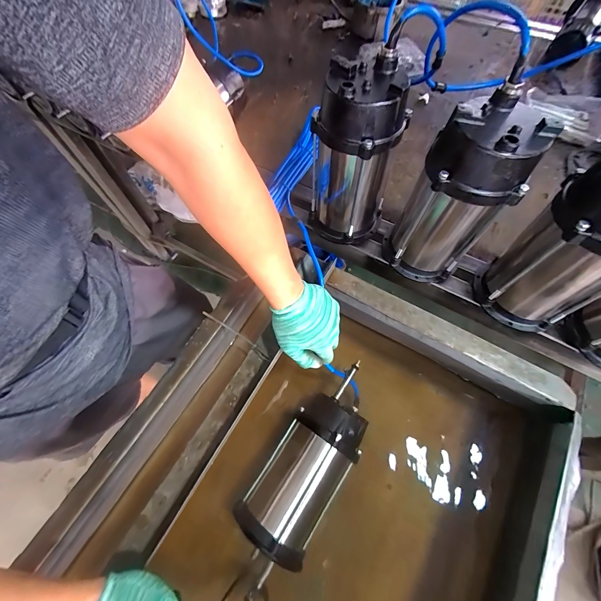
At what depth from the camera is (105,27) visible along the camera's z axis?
0.515 feet

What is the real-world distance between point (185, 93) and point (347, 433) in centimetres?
52.0

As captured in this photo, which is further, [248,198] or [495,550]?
[495,550]

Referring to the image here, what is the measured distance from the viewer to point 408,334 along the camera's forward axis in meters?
0.51

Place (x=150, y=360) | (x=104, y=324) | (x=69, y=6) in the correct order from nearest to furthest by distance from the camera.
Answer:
1. (x=69, y=6)
2. (x=104, y=324)
3. (x=150, y=360)

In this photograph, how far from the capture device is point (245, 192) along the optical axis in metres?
0.26

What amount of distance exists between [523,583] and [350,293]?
453 mm

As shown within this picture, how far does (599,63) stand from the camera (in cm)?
75.4

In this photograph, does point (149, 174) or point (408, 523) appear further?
point (149, 174)

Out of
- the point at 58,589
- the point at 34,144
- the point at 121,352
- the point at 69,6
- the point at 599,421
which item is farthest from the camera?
the point at 599,421

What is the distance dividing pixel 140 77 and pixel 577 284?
52.2 cm

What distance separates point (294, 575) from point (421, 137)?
96.3cm

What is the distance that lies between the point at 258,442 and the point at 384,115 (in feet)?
1.98

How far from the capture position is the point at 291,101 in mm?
783

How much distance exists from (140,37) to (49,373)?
381 mm

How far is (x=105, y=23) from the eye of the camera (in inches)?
6.16

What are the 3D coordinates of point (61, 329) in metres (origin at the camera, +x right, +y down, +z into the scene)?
(-0.290, 0.035, 0.344)

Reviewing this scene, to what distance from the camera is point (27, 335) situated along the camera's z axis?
11.57 inches

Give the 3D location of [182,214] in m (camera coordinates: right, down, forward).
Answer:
(-0.519, -0.380, 1.249)

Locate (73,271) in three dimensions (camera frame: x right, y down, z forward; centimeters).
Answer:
(-27.0, -3.5, 33.8)

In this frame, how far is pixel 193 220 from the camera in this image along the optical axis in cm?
132.3

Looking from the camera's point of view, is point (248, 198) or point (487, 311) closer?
point (248, 198)

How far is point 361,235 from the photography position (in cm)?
55.5
